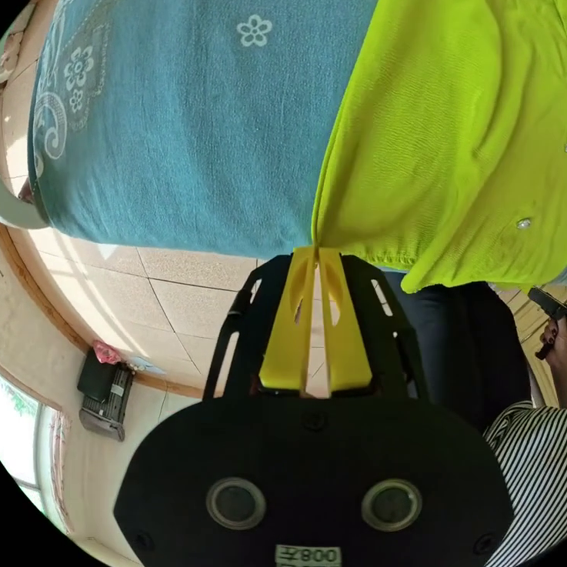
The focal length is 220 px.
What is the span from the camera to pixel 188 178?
0.527 ft

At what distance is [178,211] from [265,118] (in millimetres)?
117

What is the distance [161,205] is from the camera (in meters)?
0.18

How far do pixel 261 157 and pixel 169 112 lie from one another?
3.27 inches

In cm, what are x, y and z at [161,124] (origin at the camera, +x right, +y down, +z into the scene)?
(-10.1, -11.8, 12.5)

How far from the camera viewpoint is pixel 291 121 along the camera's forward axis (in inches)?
5.06

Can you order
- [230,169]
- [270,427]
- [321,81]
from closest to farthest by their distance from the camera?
[270,427] → [321,81] → [230,169]

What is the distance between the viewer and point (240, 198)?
0.582 feet

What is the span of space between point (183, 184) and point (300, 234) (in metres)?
0.12

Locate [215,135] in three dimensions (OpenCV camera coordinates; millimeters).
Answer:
(-55, -108, 135)

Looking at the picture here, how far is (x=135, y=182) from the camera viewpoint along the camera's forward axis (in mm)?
162

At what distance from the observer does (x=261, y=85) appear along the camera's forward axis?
109mm

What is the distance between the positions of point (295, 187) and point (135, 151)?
0.481 feet

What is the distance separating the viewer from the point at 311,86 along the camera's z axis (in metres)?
0.11

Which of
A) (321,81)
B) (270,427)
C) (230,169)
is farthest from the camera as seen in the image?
(230,169)

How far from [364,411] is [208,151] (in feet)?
0.60

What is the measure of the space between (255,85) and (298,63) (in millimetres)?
33

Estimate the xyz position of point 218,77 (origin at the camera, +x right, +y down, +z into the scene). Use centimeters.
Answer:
(-5.2, -13.8, 10.3)

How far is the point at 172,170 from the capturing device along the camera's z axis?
0.511 ft

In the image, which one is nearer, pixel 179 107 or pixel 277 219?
pixel 179 107

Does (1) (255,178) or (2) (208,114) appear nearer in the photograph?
(2) (208,114)

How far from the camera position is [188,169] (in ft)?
0.51

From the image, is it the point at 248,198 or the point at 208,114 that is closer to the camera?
the point at 208,114
